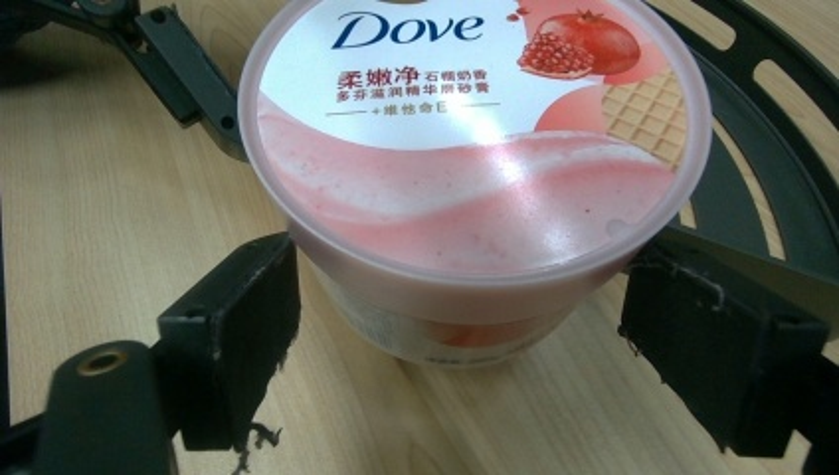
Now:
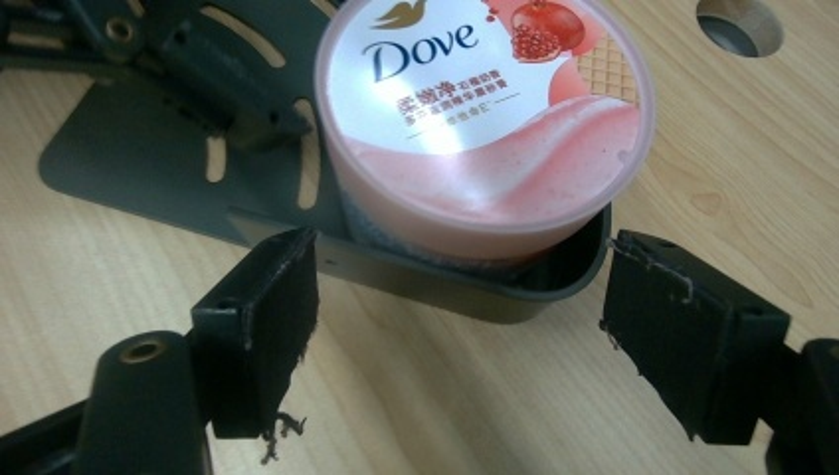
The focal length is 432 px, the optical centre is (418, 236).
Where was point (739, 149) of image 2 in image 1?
out of view
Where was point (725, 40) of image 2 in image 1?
out of view
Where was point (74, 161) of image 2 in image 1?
hidden
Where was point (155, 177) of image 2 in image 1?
hidden
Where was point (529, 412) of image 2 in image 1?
out of view
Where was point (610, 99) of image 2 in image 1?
moved
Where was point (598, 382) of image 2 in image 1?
out of view
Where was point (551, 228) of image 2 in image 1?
moved
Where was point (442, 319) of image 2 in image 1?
hidden
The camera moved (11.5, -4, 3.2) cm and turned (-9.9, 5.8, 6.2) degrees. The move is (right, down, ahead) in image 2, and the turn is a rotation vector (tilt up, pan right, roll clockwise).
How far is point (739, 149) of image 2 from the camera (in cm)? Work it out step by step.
Match in image 1: out of view, so can't triangulate
Depth ≈ 21.0 cm
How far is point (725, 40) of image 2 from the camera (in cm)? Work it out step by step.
Match in image 1: out of view, so can't triangulate
Depth ≈ 25.5 cm
